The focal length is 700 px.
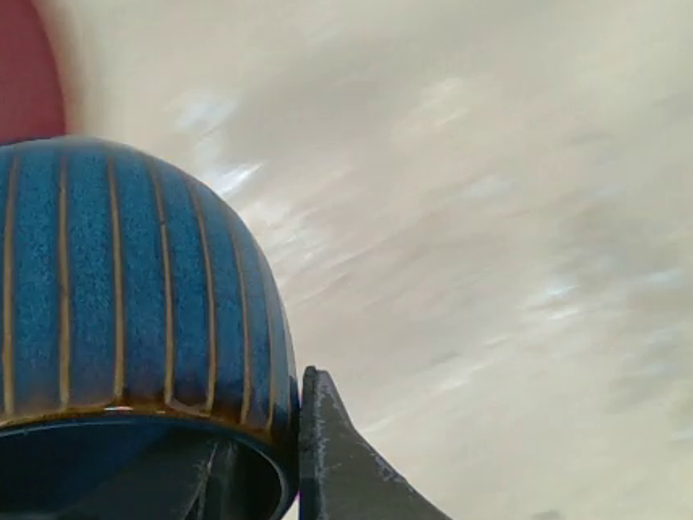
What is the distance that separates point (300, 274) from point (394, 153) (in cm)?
8.9

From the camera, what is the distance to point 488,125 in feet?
1.37

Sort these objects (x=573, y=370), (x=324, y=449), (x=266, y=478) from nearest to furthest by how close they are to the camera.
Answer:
(x=324, y=449), (x=266, y=478), (x=573, y=370)

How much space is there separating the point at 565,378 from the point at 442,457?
9.2 cm

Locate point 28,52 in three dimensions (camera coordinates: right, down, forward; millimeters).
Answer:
(-165, -107, 351)

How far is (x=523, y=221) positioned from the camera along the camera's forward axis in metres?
0.42

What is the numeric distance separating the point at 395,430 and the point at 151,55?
0.832 ft

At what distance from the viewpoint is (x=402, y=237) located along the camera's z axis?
1.340 ft

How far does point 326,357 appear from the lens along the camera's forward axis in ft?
1.32

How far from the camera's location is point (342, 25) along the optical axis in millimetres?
394

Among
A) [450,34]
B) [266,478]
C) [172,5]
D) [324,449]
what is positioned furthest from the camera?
[450,34]

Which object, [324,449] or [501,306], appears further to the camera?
[501,306]

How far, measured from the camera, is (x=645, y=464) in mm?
453

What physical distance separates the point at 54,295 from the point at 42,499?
6.2 cm

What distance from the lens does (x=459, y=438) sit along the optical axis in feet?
1.39

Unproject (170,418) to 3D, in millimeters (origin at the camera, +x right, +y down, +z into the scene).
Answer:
(-25, 22, 96)

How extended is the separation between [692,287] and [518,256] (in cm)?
12.2

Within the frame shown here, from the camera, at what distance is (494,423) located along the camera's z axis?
0.43 metres

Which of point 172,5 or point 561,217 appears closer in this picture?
point 172,5

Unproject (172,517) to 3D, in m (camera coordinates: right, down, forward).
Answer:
(-0.018, 0.027, 0.071)

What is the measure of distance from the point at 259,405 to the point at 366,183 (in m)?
0.30

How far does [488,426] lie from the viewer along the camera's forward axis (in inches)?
16.81

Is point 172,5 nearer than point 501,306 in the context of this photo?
Yes
